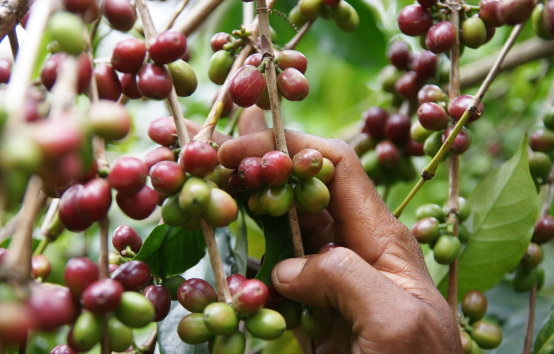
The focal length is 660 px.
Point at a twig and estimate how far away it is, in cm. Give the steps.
Location: (463, 119)
Edges: (399, 216), (522, 25)
Size in the image = √((522 - 399)² + (216 - 25)²) = 227 px
True size ≈ 10.0 cm
Distance = focal length × true size / size in the image = 660 × 10.0 / 227 = 29.1 cm
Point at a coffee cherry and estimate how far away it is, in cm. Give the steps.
Location: (52, 306)
Edges: (33, 287), (69, 323)
Size in the image = √((69 - 33)² + (323 - 287)²) = 51 px
True size ≈ 1.5 cm
Distance = focal length × true size / size in the image = 660 × 1.5 / 51 = 19.4 cm
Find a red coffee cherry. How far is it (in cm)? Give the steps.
Location: (167, 46)
Edges: (150, 54), (186, 39)
Size in the image = √((186 - 150)² + (54 - 39)²) = 39 px
True size ≈ 1.4 cm
Distance = focal length × true size / size in the image = 660 × 1.4 / 39 = 23.7 cm
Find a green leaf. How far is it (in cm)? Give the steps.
Location: (498, 225)
Edges: (460, 298), (527, 136)
Size in the image = √((527 - 460)² + (298 - 136)²) = 175 px
True size ≈ 9.4 cm
Distance = focal length × true size / size in the image = 660 × 9.4 / 175 = 35.5 cm
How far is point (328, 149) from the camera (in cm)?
31.4
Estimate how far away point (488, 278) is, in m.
0.358
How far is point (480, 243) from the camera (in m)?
0.361
